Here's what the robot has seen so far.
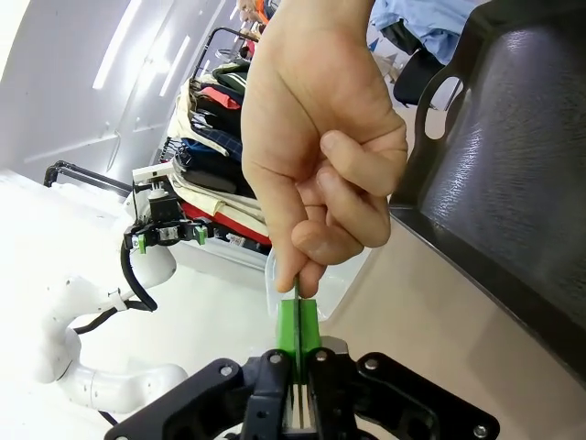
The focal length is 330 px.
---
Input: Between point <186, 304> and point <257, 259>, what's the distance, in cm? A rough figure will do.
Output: 57 cm.
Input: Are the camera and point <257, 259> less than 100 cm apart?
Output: No.
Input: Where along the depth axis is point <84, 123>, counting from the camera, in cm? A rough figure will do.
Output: 259 cm.
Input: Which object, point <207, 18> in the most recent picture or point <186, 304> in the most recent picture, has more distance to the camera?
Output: Point <207, 18> in the most recent picture.
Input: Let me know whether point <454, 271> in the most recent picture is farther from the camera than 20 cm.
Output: Yes.
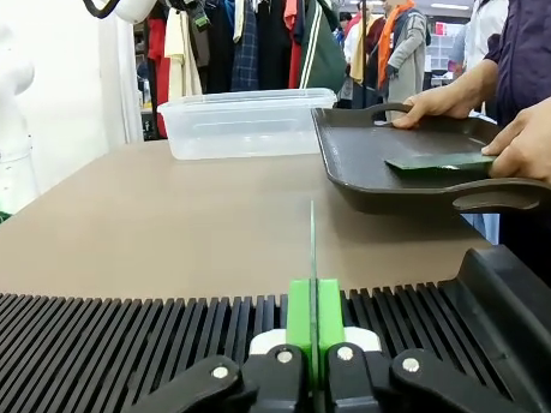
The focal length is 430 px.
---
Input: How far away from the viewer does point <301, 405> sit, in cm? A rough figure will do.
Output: 10 cm.
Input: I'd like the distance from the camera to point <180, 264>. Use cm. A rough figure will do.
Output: 39 cm.
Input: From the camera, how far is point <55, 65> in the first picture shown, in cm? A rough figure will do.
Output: 171 cm.
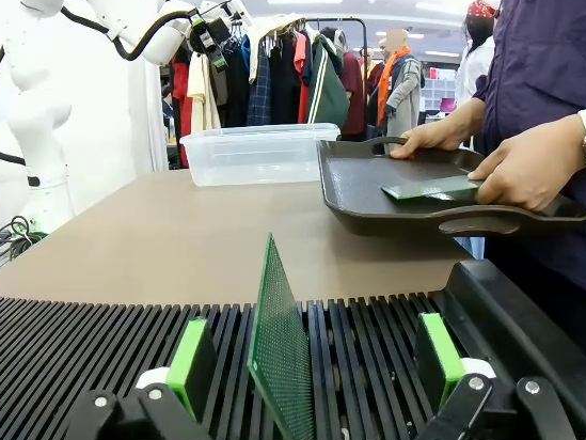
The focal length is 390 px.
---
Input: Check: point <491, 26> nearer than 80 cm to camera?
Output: No.
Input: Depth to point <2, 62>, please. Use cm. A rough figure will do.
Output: 167 cm.
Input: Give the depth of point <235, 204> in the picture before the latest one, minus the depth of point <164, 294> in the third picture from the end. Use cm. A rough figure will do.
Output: -121 cm.
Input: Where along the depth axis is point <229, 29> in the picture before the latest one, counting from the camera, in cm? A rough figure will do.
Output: 190 cm.
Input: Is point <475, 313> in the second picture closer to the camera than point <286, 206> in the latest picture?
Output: Yes.
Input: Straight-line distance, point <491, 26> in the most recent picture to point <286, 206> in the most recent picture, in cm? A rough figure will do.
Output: 208 cm.
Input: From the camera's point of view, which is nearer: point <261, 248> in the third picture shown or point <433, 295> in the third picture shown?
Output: Point <433, 295> in the third picture shown.
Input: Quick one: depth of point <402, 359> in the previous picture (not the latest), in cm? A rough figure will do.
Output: 10 cm.
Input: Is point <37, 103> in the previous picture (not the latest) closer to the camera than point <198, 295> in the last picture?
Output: No.
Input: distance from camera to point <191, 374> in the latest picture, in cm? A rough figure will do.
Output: 11 cm.
